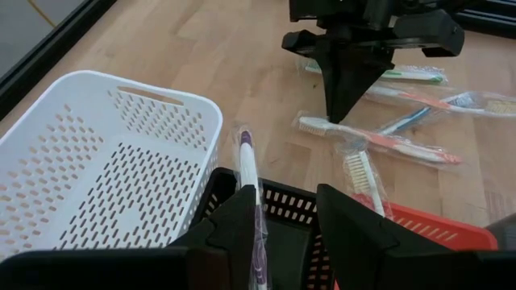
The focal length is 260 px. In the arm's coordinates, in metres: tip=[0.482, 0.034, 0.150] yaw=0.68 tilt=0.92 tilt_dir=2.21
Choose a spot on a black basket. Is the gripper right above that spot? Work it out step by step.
Black basket: at (294, 211)
Spot straight below the gripper: (265, 247)
Error right in the image ≈ 0.028 m
Error up in the image ≈ 0.035 m
Image right, in the arm's axes = (cos(yaw), sin(yaw)) = (cos(0.68), sin(0.68)) = (0.778, 0.629)
Image up, in the arm's axes = (-sin(yaw), cos(yaw)) = (-0.629, 0.778)
Move = error right × image right + error up × image up = 0.028 × (0.778, 0.629) + 0.035 × (-0.629, 0.778) = (0.000, 0.045) m
Goal = tip + move = (0.482, 0.034) + (0.000, 0.045) = (0.482, 0.079) m
Distance to move = √(0.000² + 0.045²) = 0.045 m
Lined up (within 0.02 m)? 0.045 ≥ 0.02, so no
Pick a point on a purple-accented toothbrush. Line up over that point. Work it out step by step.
Purple-accented toothbrush: at (245, 161)
Spot straight below the gripper: (265, 247)
Error right in the image ≈ -0.017 m
Error up in the image ≈ 0.058 m
Image right, in the arm's axes = (cos(yaw), sin(yaw)) = (cos(0.68), sin(0.68)) = (0.778, 0.629)
Image up, in the arm's axes = (-sin(yaw), cos(yaw)) = (-0.629, 0.778)
Move = error right × image right + error up × image up = -0.017 × (0.778, 0.629) + 0.058 × (-0.629, 0.778) = (-0.050, 0.034) m
Goal = tip + move = (0.482, 0.034) + (-0.050, 0.034) = (0.432, 0.068) m
Distance to move = √((-0.050)² + 0.034²) = 0.060 m
Already lined up (within 0.02 m)? 0.060 ≥ 0.02, so no
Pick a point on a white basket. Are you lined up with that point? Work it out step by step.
White basket: at (48, 138)
Spot straight below the gripper: (265, 247)
Error right in the image ≈ -0.180 m
Error up in the image ≈ 0.078 m
Image right, in the arm's axes = (cos(yaw), sin(yaw)) = (cos(0.68), sin(0.68)) = (0.778, 0.629)
Image up, in the arm's axes = (-sin(yaw), cos(yaw)) = (-0.629, 0.778)
Move = error right × image right + error up × image up = -0.180 × (0.778, 0.629) + 0.078 × (-0.629, 0.778) = (-0.189, -0.053) m
Goal = tip + move = (0.482, 0.034) + (-0.189, -0.053) = (0.293, -0.019) m
Distance to move = √((-0.189)² + (-0.053)²) = 0.196 m
Lined up (within 0.02 m)? 0.196 ≥ 0.02, so no
